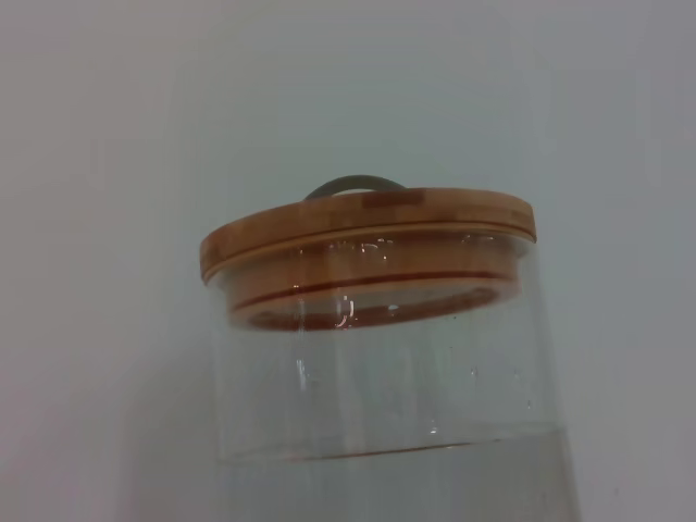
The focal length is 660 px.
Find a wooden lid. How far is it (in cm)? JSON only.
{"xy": [342, 216], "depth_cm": 23.2}
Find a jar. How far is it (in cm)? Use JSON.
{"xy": [383, 363], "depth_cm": 27.1}
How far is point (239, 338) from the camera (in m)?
0.30
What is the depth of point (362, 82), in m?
0.46
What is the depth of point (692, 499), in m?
0.52
